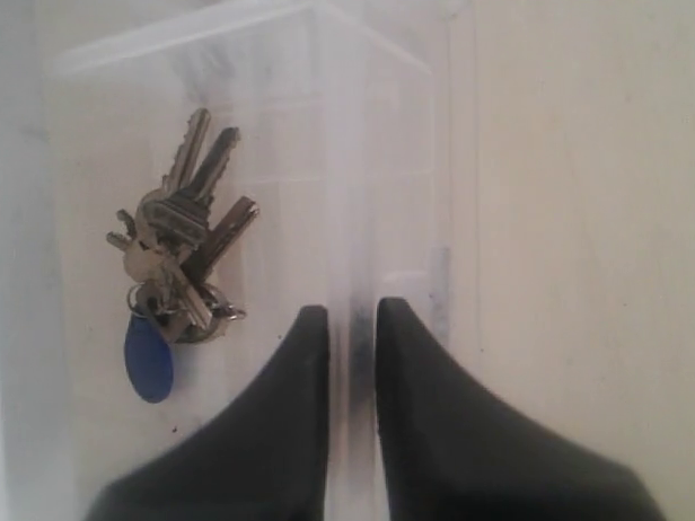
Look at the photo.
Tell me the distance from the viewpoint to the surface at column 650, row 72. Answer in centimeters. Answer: 25.7
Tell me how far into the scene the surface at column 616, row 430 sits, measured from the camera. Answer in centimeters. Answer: 28.2
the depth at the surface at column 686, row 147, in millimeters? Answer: 251
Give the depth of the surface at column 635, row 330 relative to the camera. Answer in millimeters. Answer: 270
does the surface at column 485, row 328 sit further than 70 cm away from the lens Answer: no
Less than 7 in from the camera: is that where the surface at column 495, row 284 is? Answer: no
